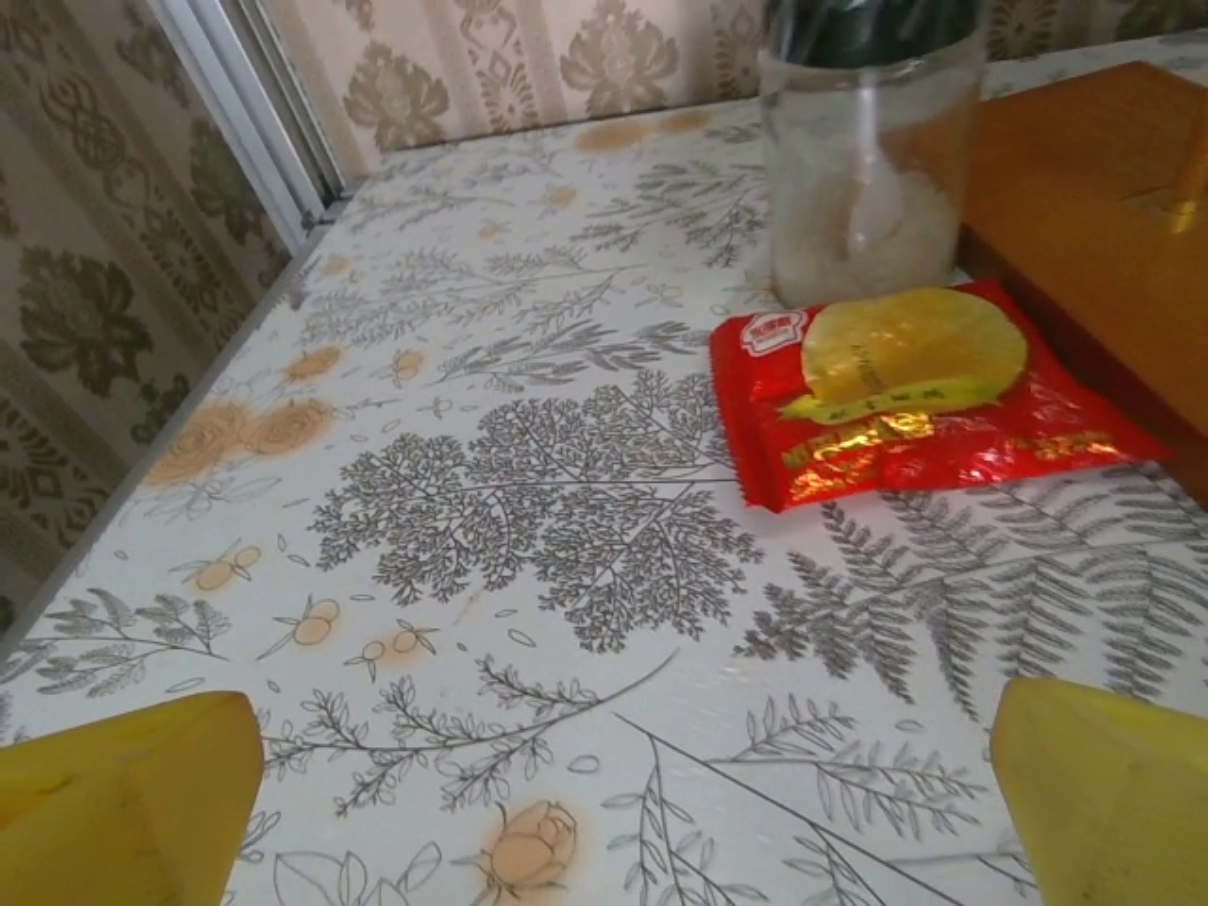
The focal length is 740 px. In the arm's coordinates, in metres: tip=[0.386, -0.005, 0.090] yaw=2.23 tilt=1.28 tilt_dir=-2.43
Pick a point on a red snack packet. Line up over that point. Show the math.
Red snack packet: pixel (906, 397)
Where the gripper would land: (693, 902)
Offset right in the image ≈ 0.070 m
Offset up in the image ≈ 0.109 m
Image right, in the arm's axes = (cos(yaw), sin(yaw)) = (cos(2.23), sin(2.23)) = (-0.612, 0.790)
Image up, in the arm's axes = (-sin(yaw), cos(yaw)) = (-0.790, -0.612)
Move = offset right × image right + offset up × image up = 0.070 × (-0.612, 0.790) + 0.109 × (-0.790, -0.612) = (-0.129, -0.011) m
Goal = tip + move = (0.386, -0.005) + (-0.129, -0.011) = (0.257, -0.016) m
Distance to move = √((-0.129)² + (-0.011)²) = 0.129 m
Lined up before the move (within 0.02 m)? 0.129 ≥ 0.02, so no
